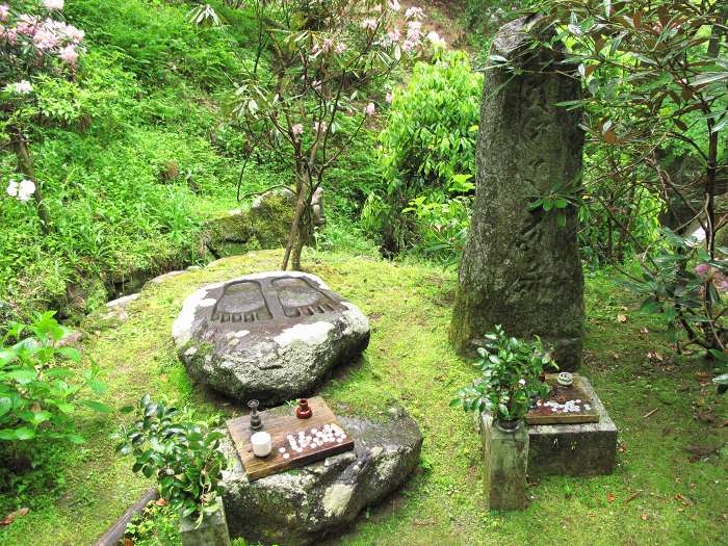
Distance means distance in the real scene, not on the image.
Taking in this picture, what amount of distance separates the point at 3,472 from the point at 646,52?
3.96 m

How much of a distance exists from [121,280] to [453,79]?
4113mm

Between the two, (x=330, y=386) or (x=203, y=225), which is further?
(x=203, y=225)

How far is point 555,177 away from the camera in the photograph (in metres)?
3.44

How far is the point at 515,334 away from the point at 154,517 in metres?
2.50

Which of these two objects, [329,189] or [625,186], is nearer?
[625,186]

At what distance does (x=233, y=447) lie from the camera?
2.80m

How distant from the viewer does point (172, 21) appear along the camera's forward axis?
8.92 m

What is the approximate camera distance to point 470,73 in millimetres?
6160

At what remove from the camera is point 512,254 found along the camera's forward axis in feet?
11.8

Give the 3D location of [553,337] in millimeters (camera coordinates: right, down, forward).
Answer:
(1333, 453, 3750)

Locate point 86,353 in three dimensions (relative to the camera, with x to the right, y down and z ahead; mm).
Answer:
(-2103, 607, 4051)

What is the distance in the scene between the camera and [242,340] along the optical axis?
3.30m

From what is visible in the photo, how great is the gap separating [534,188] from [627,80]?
96 cm

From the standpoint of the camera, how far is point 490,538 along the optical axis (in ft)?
8.99

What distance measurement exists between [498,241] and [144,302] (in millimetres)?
3101

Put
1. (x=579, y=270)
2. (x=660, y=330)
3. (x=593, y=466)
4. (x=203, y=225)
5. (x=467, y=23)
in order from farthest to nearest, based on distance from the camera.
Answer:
1. (x=467, y=23)
2. (x=203, y=225)
3. (x=660, y=330)
4. (x=579, y=270)
5. (x=593, y=466)

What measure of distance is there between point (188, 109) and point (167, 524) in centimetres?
668

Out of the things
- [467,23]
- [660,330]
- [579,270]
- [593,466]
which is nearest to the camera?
[593,466]

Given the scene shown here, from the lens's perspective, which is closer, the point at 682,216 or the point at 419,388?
the point at 419,388

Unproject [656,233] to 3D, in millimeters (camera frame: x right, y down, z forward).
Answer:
(2851, -385, 5199)

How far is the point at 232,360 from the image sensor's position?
3195 mm

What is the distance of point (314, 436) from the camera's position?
2.84m
